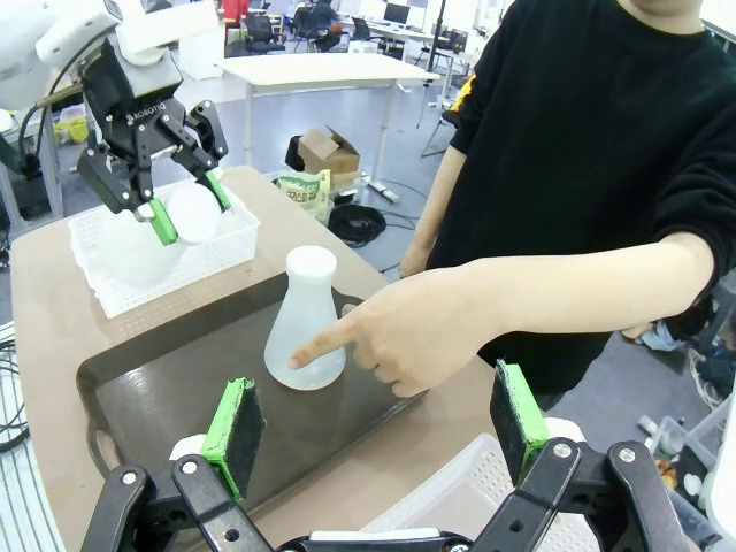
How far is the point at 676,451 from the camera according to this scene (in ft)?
4.500

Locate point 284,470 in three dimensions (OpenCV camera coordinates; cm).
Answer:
(-9.3, 20.3, 42.1)

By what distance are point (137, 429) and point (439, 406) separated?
1.244ft

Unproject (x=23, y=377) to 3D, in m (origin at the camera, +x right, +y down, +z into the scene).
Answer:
(-0.484, 0.128, 0.426)

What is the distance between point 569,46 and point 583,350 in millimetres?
442

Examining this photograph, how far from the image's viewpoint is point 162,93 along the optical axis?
27.8 cm

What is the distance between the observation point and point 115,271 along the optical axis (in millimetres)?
611

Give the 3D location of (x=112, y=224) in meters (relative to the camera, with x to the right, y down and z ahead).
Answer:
(-0.459, -0.110, 0.640)

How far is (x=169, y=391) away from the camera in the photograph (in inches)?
18.38

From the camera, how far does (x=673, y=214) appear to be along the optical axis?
335 mm

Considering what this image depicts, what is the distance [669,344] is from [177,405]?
2.421 metres

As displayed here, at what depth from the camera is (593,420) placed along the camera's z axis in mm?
1632

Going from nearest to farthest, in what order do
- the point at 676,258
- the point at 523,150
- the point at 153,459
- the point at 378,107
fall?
1. the point at 676,258
2. the point at 153,459
3. the point at 523,150
4. the point at 378,107

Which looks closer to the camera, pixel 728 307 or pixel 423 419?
pixel 423 419

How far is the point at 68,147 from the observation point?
2834 millimetres

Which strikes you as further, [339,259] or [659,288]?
[339,259]

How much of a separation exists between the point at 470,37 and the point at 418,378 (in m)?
5.395

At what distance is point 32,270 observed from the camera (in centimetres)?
57.8

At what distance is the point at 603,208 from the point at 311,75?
1719 mm

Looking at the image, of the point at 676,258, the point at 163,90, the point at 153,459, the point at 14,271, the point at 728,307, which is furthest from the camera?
the point at 728,307

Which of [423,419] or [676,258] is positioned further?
[423,419]

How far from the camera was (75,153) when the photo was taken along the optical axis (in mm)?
2778

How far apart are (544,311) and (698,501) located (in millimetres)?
1784
